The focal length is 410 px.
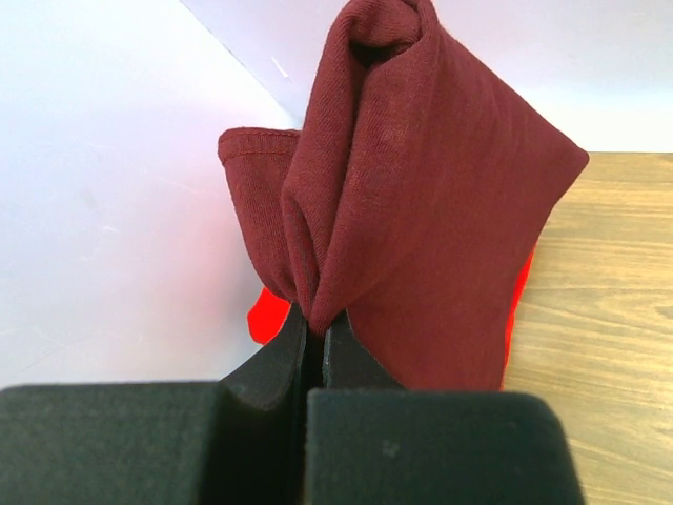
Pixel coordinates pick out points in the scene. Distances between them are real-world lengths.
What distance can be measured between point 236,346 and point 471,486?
1.598ft

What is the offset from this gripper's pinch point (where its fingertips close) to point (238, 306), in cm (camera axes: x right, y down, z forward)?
(-11.3, 3.9, 33.6)

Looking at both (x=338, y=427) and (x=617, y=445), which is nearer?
(x=338, y=427)

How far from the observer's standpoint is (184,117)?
39.0cm

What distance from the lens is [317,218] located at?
11.1 cm

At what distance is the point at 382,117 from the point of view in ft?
0.355

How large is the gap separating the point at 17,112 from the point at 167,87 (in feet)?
0.419

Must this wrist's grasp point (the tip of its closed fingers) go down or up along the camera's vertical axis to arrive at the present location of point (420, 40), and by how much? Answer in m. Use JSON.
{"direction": "up", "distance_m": 0.076}

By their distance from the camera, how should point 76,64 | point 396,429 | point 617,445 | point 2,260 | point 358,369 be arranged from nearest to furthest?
1. point 396,429
2. point 358,369
3. point 2,260
4. point 76,64
5. point 617,445

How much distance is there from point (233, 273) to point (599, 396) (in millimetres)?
376

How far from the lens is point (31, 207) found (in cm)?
28.6

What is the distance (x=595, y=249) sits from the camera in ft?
1.190

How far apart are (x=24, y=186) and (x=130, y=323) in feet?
0.460

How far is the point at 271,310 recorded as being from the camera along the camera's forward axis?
17.81 inches

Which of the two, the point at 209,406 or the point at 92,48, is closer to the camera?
the point at 209,406

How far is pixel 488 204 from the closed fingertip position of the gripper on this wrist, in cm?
9.3

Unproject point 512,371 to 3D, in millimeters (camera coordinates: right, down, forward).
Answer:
(156, 103, 368)

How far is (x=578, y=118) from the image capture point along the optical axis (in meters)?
0.389

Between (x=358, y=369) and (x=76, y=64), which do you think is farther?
(x=76, y=64)

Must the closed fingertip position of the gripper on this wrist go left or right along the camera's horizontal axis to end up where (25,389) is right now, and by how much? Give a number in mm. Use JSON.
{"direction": "left", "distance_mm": 20}

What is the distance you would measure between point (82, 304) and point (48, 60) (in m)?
0.180

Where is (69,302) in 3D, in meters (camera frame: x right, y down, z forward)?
(-0.209, 0.035, 0.316)

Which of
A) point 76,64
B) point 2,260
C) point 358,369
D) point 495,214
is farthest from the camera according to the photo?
point 76,64

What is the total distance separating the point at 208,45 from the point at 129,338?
0.290m

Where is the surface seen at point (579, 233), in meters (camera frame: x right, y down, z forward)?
(0.219, -0.022, 0.371)

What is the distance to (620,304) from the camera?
13.59 inches

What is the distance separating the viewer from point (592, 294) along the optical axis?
356 millimetres
